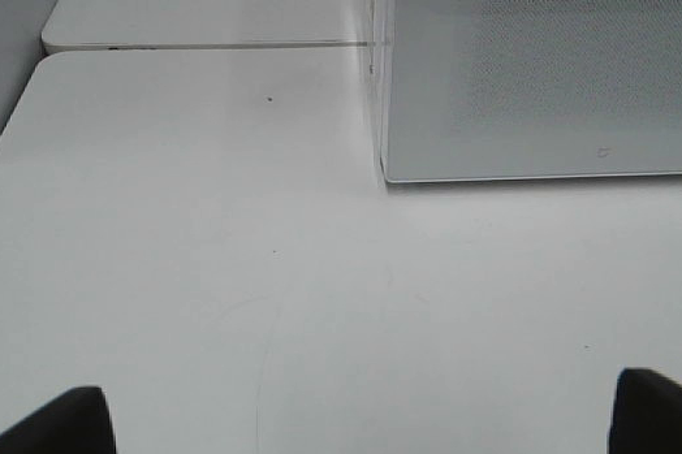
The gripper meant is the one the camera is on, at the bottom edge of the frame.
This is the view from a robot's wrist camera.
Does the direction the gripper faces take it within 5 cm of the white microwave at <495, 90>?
Nope
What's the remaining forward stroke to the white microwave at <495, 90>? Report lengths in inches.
15.5 in
